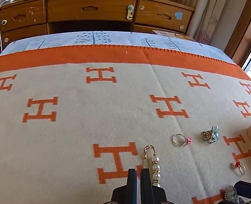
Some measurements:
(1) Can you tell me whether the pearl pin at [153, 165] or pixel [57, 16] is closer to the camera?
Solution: the pearl pin at [153, 165]
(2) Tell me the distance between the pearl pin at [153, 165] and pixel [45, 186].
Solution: approximately 10.9 centimeters
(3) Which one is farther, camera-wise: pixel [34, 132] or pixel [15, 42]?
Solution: pixel [15, 42]
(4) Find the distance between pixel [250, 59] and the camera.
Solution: approximately 71.7 centimeters
